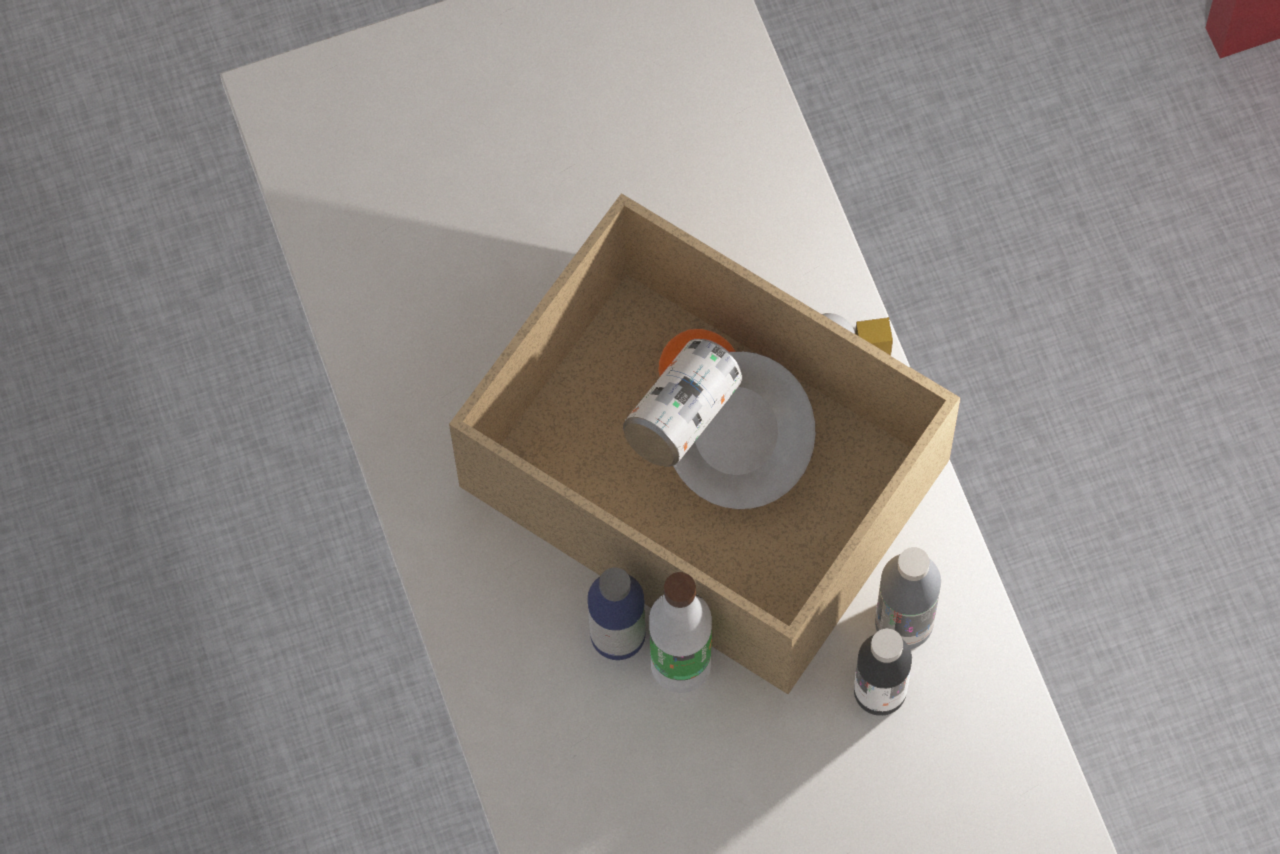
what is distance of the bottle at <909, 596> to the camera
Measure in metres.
3.5 m
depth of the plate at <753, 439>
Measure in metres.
3.7 m
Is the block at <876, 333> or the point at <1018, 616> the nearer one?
The block at <876, 333>
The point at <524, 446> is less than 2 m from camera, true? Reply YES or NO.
NO
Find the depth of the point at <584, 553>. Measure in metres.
3.7 m
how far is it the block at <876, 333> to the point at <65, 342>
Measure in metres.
1.3 m
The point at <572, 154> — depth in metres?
3.9 m
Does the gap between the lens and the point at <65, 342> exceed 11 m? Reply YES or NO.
NO
